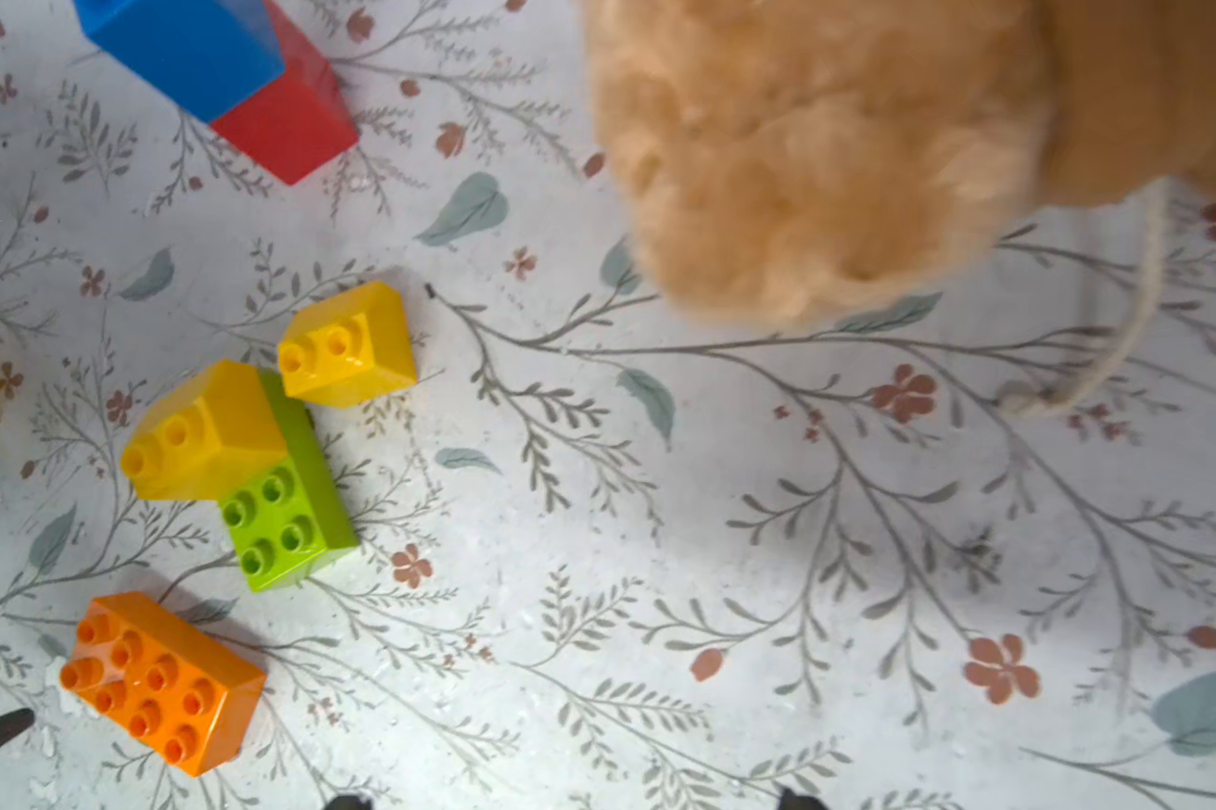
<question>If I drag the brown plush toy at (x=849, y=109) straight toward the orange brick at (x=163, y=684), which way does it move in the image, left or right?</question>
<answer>left</answer>
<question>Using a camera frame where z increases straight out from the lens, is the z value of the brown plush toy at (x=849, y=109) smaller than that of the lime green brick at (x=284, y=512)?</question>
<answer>yes</answer>
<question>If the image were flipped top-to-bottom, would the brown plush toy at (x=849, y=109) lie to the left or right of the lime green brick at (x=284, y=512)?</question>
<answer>right</answer>
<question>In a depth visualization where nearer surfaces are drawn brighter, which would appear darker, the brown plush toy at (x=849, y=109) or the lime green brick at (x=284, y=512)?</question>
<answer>the lime green brick</answer>
